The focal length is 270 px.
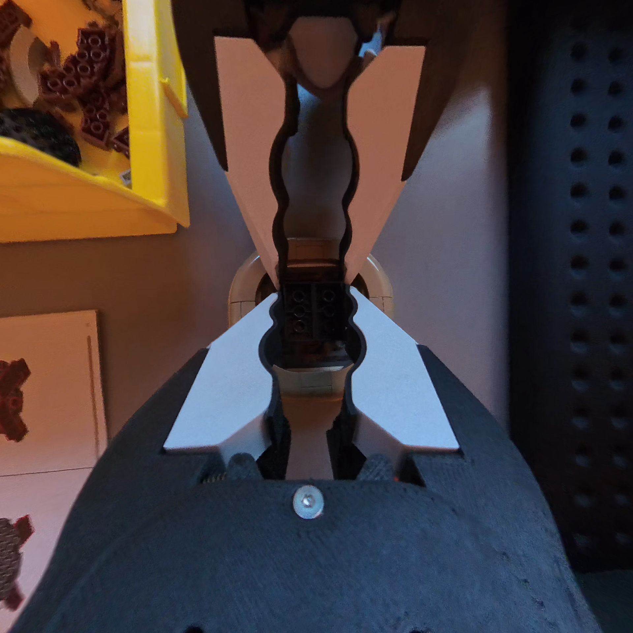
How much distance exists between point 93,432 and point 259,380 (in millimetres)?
157

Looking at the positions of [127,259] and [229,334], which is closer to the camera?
[229,334]

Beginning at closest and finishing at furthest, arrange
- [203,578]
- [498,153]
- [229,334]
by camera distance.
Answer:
1. [203,578]
2. [229,334]
3. [498,153]

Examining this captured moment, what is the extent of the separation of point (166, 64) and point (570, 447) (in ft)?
0.977

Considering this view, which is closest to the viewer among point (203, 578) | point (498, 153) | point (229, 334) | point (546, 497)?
point (203, 578)

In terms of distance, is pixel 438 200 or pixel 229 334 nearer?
pixel 229 334

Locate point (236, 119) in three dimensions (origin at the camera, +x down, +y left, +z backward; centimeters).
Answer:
(-7.6, 3.1, -10.2)

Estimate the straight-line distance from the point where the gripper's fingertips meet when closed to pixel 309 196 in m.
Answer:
0.068

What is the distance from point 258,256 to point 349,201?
0.062m

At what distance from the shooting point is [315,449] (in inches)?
6.67

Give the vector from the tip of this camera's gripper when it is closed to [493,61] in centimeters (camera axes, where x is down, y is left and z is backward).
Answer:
(-15.9, -12.1, -2.8)

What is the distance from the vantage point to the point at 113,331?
0.552 feet

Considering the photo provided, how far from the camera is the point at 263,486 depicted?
52 mm

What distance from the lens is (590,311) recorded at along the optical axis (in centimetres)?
15.6

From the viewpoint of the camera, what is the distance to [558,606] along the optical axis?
0.135 feet

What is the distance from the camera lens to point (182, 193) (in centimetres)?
13.9

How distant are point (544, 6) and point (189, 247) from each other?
0.874 feet

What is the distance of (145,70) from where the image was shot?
12.3cm

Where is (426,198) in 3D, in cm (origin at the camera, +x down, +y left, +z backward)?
(-7.8, -7.3, -17.7)

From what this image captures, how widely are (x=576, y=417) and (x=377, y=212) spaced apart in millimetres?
166

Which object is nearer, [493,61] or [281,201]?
[281,201]

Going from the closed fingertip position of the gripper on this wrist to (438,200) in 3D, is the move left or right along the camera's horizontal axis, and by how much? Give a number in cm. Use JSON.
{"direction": "right", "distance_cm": 8.2}

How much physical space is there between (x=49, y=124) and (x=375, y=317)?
8.66 inches

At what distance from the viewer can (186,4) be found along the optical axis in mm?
85

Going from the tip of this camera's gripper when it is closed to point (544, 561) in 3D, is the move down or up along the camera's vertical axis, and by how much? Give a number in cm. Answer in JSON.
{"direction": "down", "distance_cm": 5.7}

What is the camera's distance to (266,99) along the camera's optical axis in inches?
3.85

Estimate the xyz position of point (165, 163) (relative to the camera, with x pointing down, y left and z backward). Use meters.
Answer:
(-0.072, 0.070, -0.124)
